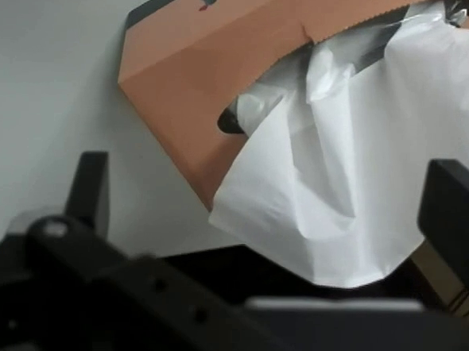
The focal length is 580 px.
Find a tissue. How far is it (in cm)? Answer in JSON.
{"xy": [405, 93], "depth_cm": 29.4}
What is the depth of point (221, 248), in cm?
58.7
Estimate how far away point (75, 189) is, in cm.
13.5
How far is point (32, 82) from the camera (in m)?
0.493
